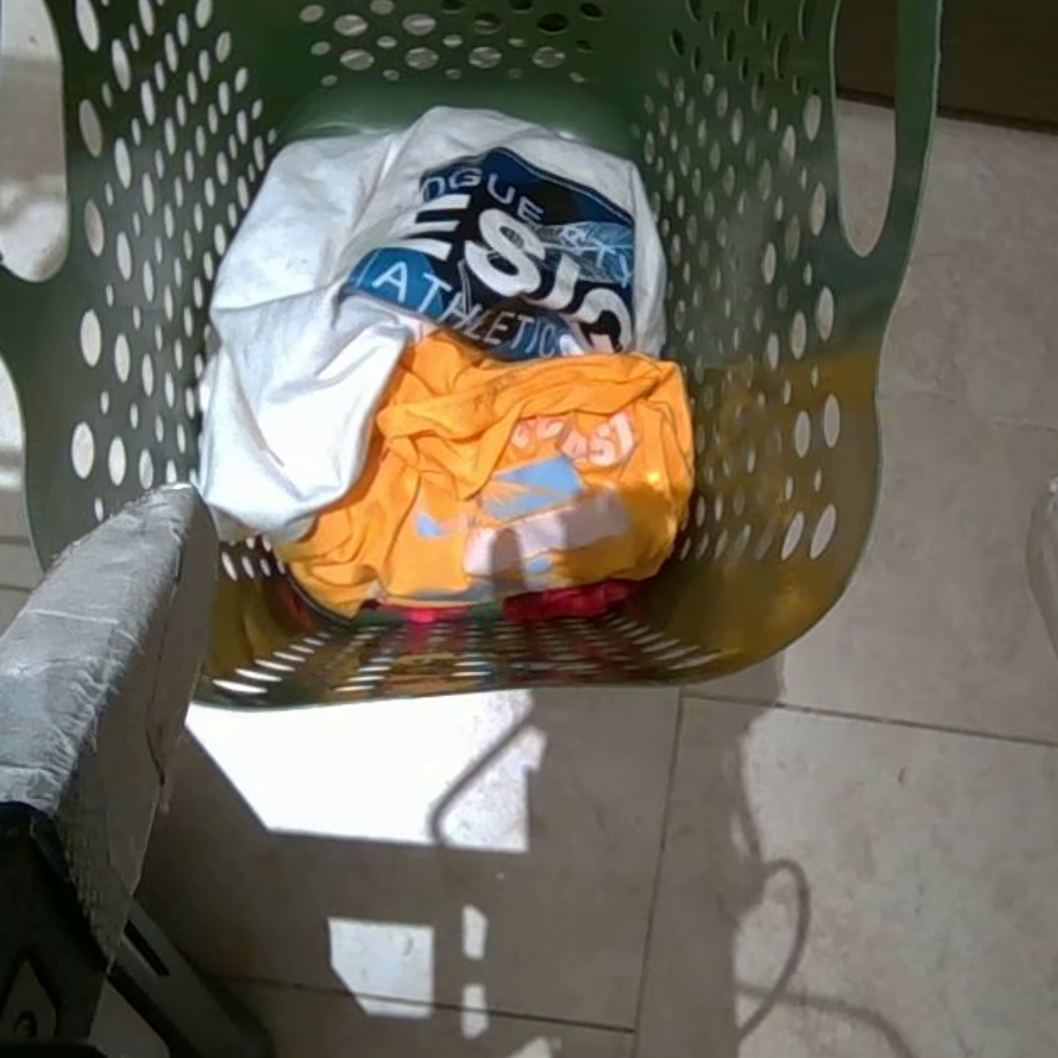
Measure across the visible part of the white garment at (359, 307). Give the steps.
Actual size ≈ 23.4 cm
Endpoints: (201, 387), (633, 169)
Size in the image = √((633 - 201)² + (387 - 169)²) = 484 px
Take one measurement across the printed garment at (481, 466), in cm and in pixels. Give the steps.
Actual size ≈ 12.0 cm
Endpoints: (475, 350), (490, 600)
Size in the image = √((490 - 475)² + (600 - 350)²) = 250 px
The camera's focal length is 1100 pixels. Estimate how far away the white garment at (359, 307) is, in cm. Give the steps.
Depth = focal length × actual size / size in the image = 1100 × 23.4 / 484 = 53.2 cm
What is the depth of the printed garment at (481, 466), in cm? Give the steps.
Depth = focal length × actual size / size in the image = 1100 × 12.0 / 250 = 52.8 cm
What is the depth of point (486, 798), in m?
0.645
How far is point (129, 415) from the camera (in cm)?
41.5
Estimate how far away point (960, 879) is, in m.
0.658
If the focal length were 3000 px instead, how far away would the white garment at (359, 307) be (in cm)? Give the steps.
Depth = focal length × actual size / size in the image = 3000 × 23.4 / 484 = 145.0 cm
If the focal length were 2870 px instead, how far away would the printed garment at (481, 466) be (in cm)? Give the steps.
Depth = focal length × actual size / size in the image = 2870 × 12.0 / 250 = 137.8 cm
